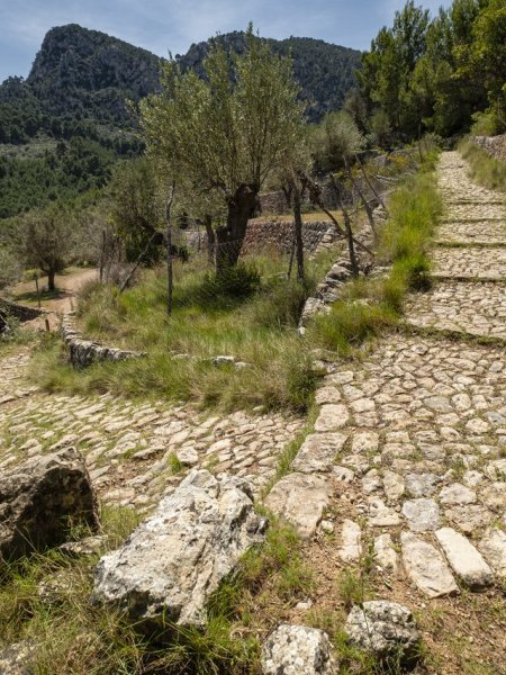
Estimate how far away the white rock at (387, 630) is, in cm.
196.6
